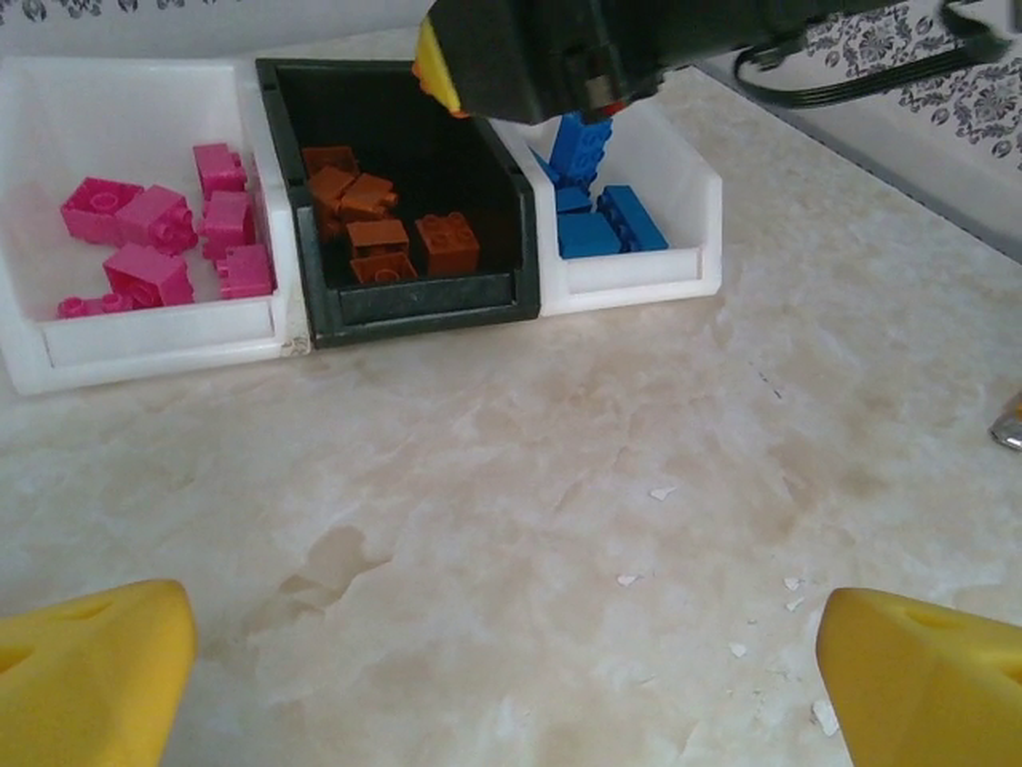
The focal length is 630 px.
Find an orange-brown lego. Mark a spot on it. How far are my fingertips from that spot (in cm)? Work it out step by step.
Where the fingertips would meet: pixel (505, 618), depth ≈ 9.4 cm
Orange-brown lego: pixel (452, 246), depth ≈ 37.1 cm
Forward = object depth - fingertip depth = 37.1 - 9.4 = 27.7 cm
Right of the fingertips ≈ -2.9 cm
Down from the fingertips ≈ -11.8 cm
Distance = √(forward² + right² + down²) = √(27.7² + (-2.9)² + (-11.8)²) = 30.2 cm
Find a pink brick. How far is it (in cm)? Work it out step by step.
Pixel: (154, 219)
Opposite edges: (123, 239), (188, 209)
Apparent size = √((188 - 123)² + (239 - 209)²) = 72 px
Actual size ≈ 3.7 cm
Distance from the camera = focal length · actual size / apparent size = 630 · 3.7 / 72 = 32.4 cm
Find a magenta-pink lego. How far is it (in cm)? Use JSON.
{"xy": [221, 174], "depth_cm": 35.9}
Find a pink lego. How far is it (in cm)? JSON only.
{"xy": [90, 208], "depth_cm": 34.3}
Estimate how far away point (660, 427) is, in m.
0.341
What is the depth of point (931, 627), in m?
0.077
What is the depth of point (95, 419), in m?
0.285
